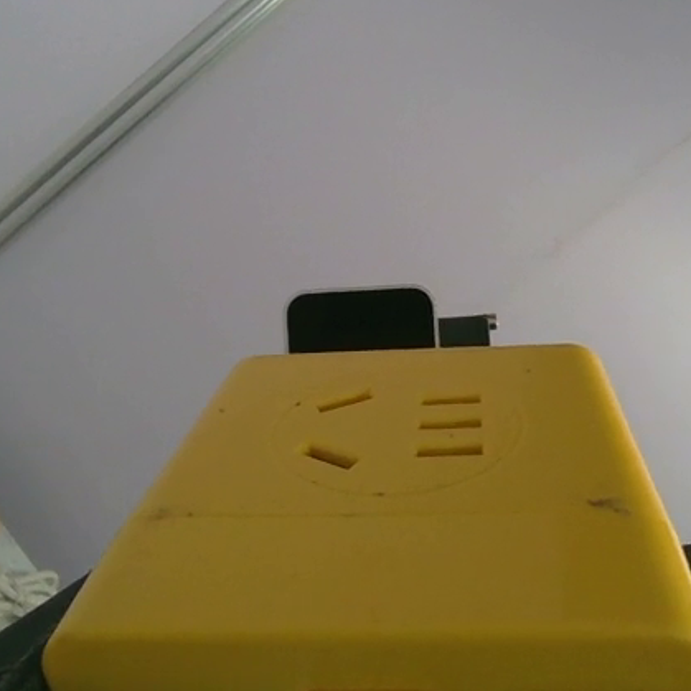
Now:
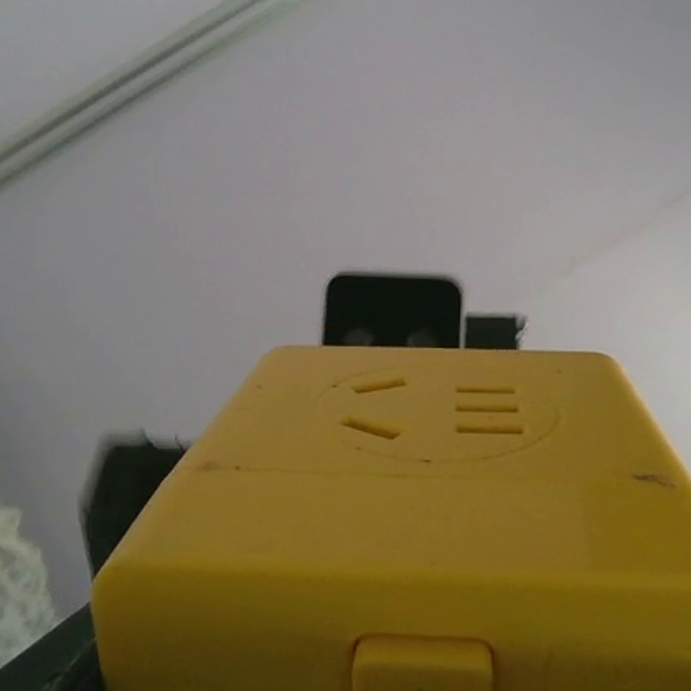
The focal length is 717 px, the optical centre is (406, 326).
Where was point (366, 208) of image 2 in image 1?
[348, 221]
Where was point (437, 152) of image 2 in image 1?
[409, 155]
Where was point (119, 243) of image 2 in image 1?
[114, 294]
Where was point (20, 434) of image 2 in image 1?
[47, 495]
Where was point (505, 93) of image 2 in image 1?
[466, 86]
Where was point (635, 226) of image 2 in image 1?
[615, 197]
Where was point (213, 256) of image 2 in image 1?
[206, 292]
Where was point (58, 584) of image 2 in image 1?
hidden
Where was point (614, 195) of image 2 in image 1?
[589, 169]
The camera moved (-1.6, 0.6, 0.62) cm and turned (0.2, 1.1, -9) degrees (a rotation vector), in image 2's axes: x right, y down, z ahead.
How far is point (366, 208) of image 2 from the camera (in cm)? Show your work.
In image 1: (348, 221)
Lens distortion: small
With the camera's turn undone = (348, 221) rotated by (-0.2, -1.1, 9) degrees = (351, 215)
Disparity in x = 351 − 366 = -15 px
Pixels from centre = 351 − 406 = -55 px
Depth = (focal length × move right − pixels from centre × move ahead) ÷ disparity = (717 × (-1.6) − (-55) × 0.62) ÷ (-15) = (-1147.2 − (-34.1)) ÷ (-15) = -1113.1 ÷ (-15) = 74.2 cm
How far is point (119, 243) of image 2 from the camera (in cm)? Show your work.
In image 1: (114, 294)
Lens distortion: small
With the camera's turn undone = (114, 294) rotated by (-0.2, -1.1, 9) degrees = (106, 250)
Disparity in x = 106 − 119 = -13 px
Pixels from centre = 106 − 406 = -300 px
Depth = (focal length × move right − pixels from centre × move ahead) ÷ disparity = (717 × (-1.6) − (-300) × 0.62) ÷ (-13) = (-1147.2 − (-186)) ÷ (-13) = -961.2 ÷ (-13) = 73.9 cm
